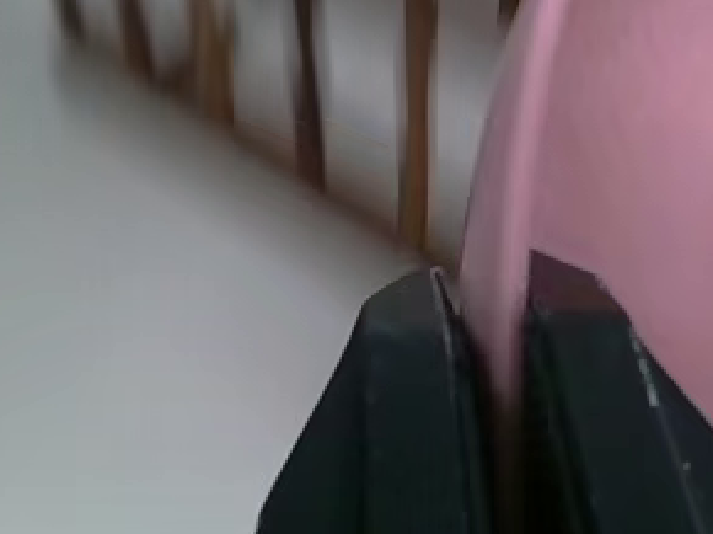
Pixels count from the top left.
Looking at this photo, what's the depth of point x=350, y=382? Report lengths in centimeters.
about 7.4 cm

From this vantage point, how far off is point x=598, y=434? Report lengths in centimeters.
about 6.6 cm

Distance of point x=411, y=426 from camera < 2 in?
no

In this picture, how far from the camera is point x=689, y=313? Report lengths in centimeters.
about 12.7 cm

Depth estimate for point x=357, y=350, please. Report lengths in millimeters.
about 75 mm

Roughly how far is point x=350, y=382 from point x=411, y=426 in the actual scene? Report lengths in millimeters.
about 8 mm

